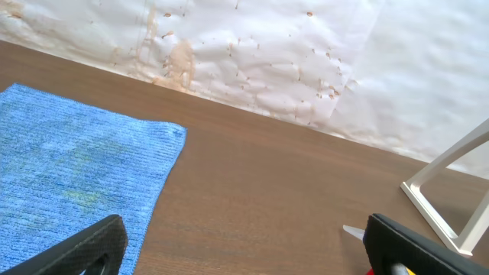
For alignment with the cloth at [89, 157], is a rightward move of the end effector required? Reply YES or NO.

NO

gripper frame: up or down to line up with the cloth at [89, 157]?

down

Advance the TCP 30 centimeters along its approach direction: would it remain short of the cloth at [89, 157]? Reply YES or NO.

NO

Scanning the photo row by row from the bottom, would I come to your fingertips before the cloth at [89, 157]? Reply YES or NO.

YES

